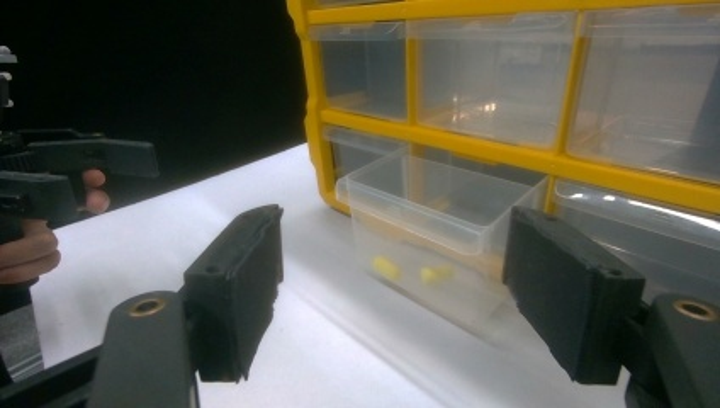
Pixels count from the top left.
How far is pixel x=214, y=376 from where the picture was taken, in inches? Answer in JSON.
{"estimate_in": 2.8}
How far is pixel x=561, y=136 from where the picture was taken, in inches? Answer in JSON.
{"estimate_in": 9.1}
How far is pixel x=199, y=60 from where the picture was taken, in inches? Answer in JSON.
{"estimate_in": 20.7}
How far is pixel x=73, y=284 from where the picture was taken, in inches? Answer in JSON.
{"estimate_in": 13.9}
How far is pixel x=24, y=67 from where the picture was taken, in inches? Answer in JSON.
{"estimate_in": 16.2}
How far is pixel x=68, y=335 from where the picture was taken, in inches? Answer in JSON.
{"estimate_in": 11.7}
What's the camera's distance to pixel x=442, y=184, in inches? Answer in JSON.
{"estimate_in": 11.7}
